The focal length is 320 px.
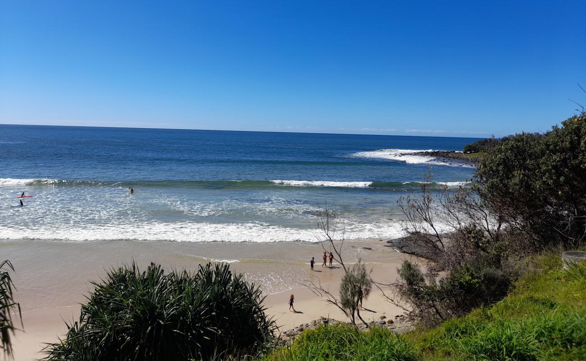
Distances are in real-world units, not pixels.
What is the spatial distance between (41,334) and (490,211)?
16327 millimetres

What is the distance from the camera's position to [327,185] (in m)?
37.2

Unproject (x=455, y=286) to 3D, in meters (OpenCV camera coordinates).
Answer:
(4.35, 2.85, 8.50)

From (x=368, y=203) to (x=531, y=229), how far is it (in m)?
17.3

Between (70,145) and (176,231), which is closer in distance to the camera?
(176,231)

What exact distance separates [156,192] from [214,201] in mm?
7404

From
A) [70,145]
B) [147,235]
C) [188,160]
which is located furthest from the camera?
[70,145]

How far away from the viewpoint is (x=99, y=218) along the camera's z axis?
22.5 meters

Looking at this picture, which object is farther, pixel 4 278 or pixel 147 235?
pixel 147 235

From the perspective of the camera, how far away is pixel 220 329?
6.73 meters

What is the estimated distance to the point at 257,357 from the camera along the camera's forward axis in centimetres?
602

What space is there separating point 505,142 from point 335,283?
889 centimetres

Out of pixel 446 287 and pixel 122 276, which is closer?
pixel 122 276

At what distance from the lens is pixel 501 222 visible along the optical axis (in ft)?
38.3

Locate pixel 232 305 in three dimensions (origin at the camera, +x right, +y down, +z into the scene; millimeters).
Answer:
(-1364, 2803, 7117)

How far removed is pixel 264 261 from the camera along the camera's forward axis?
16.4 m

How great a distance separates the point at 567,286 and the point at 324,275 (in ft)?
31.5

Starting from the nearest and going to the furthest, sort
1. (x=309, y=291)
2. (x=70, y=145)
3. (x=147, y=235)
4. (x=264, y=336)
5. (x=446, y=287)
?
(x=264, y=336)
(x=446, y=287)
(x=309, y=291)
(x=147, y=235)
(x=70, y=145)

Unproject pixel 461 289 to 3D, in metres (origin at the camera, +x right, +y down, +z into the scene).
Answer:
(4.51, 2.91, 8.46)

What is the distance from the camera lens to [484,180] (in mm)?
12328

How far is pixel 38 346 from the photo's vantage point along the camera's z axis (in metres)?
9.88

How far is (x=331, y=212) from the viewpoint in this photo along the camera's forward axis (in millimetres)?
22891

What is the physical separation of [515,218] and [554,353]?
26.7 ft
